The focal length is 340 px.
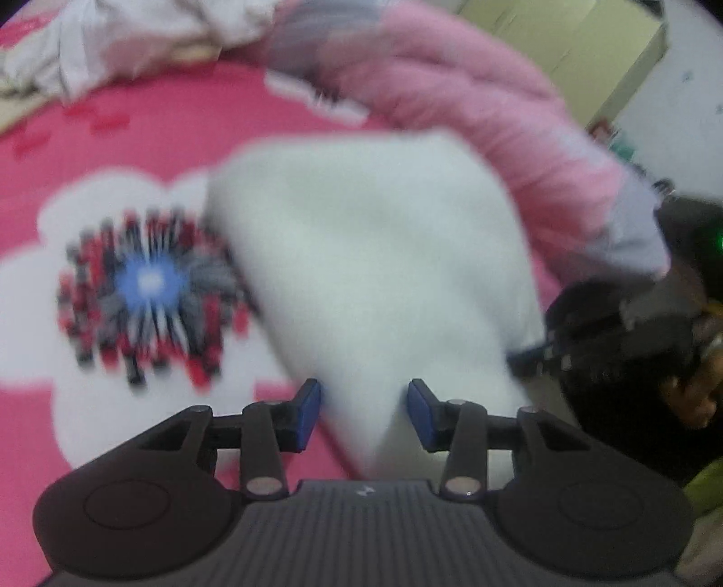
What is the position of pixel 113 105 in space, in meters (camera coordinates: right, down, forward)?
(-0.273, -0.217, 0.245)

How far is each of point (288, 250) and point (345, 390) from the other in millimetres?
77

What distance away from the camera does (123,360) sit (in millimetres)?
137

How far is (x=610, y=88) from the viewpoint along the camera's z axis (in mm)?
1035

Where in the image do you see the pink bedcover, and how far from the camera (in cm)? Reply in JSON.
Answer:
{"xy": [158, 136], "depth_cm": 24.5}

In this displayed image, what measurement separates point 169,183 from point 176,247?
2.76 inches

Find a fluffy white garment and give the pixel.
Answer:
(369, 252)

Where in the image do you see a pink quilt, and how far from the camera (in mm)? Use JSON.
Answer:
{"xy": [475, 114], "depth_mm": 397}

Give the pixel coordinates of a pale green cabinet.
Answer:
[586,45]

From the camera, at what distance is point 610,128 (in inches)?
49.19

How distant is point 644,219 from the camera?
0.35 meters

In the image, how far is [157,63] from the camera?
0.948ft

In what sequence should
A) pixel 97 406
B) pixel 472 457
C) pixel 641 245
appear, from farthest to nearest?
1. pixel 641 245
2. pixel 97 406
3. pixel 472 457

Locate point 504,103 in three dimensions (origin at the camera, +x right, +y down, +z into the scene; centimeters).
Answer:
(20.6, -29.4, 40.1)

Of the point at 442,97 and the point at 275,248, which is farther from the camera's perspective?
the point at 442,97

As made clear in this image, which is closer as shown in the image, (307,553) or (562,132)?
(307,553)

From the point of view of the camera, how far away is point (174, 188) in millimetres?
217

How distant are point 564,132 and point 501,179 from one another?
151 millimetres

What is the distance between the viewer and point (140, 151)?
22.3 cm

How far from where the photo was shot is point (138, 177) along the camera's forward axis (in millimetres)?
207

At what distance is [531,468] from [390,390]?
9.1 centimetres
